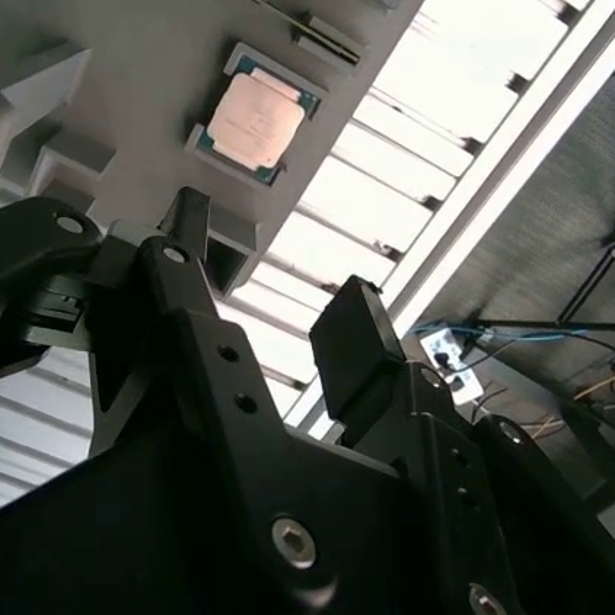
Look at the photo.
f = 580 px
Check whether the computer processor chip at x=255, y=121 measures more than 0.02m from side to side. Yes.
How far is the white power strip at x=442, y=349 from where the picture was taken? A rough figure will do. ~1.35m.
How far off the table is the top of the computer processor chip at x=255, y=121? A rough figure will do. ~0.02m.
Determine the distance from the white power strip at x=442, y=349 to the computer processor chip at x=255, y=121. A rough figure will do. ~1.17m.
